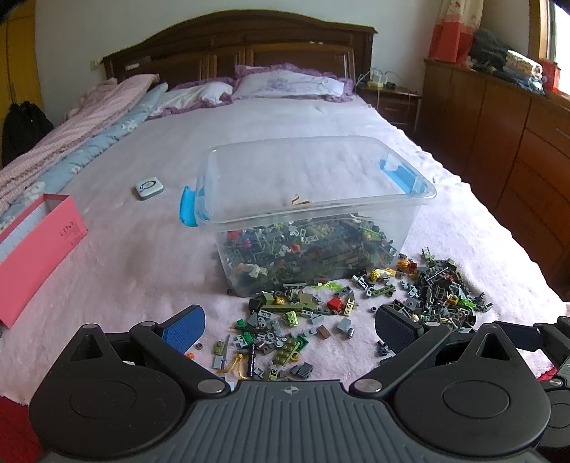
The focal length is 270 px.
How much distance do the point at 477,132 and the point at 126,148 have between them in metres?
1.826

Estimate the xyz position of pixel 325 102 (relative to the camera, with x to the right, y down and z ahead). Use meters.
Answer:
(0.185, -0.756, 1.275)

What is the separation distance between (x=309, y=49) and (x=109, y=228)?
1739 millimetres

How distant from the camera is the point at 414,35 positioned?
4.668 feet

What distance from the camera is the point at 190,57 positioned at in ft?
4.730

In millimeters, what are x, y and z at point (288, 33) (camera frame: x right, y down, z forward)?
(-17, -1472, 1435)

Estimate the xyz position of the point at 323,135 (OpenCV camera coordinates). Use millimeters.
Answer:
(109, -367, 842)

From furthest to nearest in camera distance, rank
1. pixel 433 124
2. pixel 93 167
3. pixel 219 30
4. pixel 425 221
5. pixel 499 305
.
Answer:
pixel 433 124 > pixel 219 30 > pixel 93 167 > pixel 425 221 > pixel 499 305

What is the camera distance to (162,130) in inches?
39.78

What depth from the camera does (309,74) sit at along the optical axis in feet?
4.901

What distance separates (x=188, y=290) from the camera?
0.340 metres

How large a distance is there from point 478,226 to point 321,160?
1.141 feet

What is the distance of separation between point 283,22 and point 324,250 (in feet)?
6.159

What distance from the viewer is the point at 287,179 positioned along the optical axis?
418mm

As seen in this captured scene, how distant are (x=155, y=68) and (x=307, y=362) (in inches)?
81.99

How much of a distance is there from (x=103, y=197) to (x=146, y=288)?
407mm

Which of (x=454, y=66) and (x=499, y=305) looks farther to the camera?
(x=454, y=66)

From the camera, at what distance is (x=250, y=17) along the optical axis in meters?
1.331

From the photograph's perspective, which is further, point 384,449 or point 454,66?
point 454,66

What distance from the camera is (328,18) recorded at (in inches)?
54.53

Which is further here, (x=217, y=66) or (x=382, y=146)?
(x=217, y=66)

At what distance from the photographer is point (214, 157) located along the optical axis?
0.354 metres

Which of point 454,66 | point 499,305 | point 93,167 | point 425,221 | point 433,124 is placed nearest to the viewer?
point 499,305
